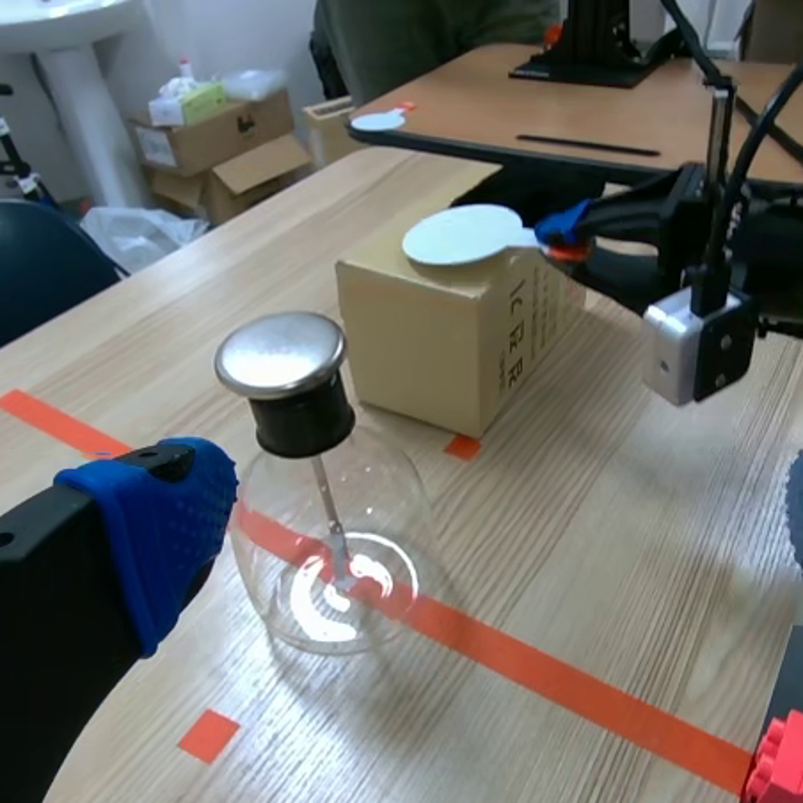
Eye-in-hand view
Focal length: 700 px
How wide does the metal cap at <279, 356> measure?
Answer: 1.9 in
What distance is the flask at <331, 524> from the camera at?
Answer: 11.4 in
